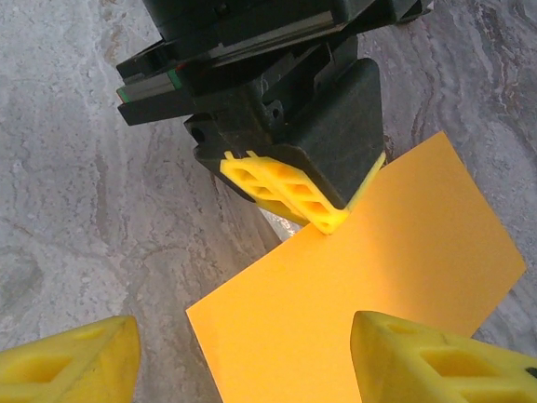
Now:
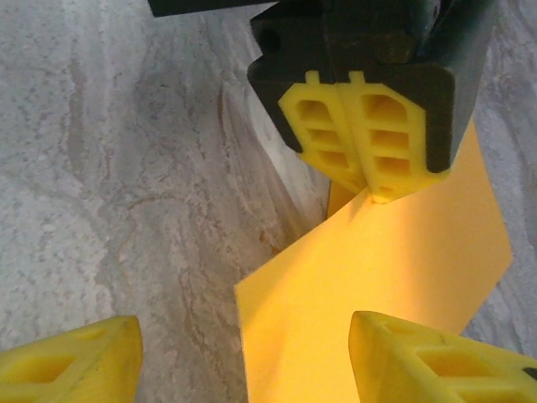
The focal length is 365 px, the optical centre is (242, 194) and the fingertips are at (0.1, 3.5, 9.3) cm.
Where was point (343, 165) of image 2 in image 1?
[286, 208]
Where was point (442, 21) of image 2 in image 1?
[307, 106]
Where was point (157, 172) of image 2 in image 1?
[163, 229]
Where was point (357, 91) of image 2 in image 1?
[258, 162]
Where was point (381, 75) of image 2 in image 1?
[264, 152]
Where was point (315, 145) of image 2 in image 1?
[262, 197]
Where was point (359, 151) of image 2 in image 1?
[288, 198]
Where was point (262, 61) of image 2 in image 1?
[199, 147]
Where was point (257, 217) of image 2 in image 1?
[248, 255]
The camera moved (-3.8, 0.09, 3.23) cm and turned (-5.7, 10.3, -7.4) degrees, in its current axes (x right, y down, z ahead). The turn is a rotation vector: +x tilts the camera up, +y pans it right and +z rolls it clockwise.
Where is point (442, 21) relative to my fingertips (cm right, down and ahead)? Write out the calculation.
In image 1: (307, 106)
Lens distortion: small
Without the rotation = (307, 106) rotated by (5.7, -10.3, 7.4) degrees = (255, 74)
Shift in x = 255 - 442 = -187 px
Pixels from centre = 255 - 242 = 13 px
Depth = (focal length * move right - pixels from centre * move ahead) / shift = (365 * (-3.8) - 13 * 3.23) / (-187) = (-1387 - 41.99) / (-187) = -1428.99 / (-187) = 7.6 cm
Right of the camera = (x - centre x) * depth / focal length = (442 - 242) * 7.6 / 365 = 4.2 cm
Down from the camera = (y - centre y) * depth / focal length = (21 - 194) * 7.6 / 365 = -3.6 cm
Offset = (right, down, depth) - fingertips = (4.2, -3.6, 7.6) - (0.1, 3.5, 9.3) = (4.1, -7.1, -1.7) cm
Between the fingers? no
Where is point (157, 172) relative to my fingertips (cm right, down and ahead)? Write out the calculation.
In image 1: (163, 229)
Lens distortion: small
Without the rotation = (163, 229) rotated by (5.7, -10.3, 7.4) degrees = (89, 178)
Shift in x = 89 - 157 = -68 px
Pixels from centre = 89 - 242 = -153 px
Depth = (focal length * move right - pixels from centre * move ahead) / shift = (365 * (-3.8) - (-153) * 3.23) / (-68) = (-1387 - (-494.19)) / (-68) = -892.81 / (-68) = 13.1 cm
Right of the camera = (x - centre x) * depth / focal length = (157 - 242) * 13.1 / 365 = -3.1 cm
Down from the camera = (y - centre y) * depth / focal length = (172 - 194) * 13.1 / 365 = -0.8 cm
Offset = (right, down, depth) - fingertips = (-3.1, -0.8, 13.1) - (0.1, 3.5, 9.3) = (-3.2, -4.3, 3.8) cm
Between the fingers? no
